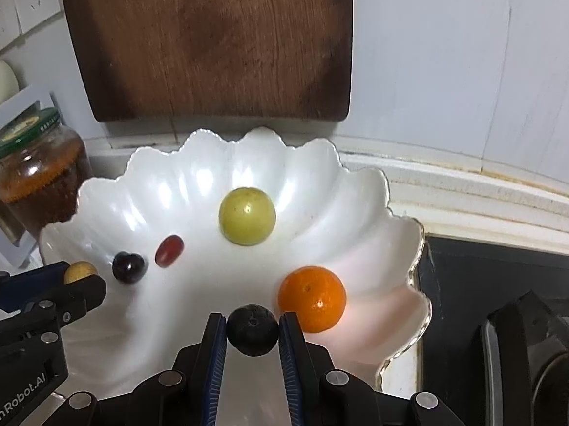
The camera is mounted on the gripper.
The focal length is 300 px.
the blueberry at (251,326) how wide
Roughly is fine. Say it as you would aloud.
two centimetres
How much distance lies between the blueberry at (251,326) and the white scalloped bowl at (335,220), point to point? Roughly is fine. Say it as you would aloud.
sixteen centimetres
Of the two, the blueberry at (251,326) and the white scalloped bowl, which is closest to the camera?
the blueberry
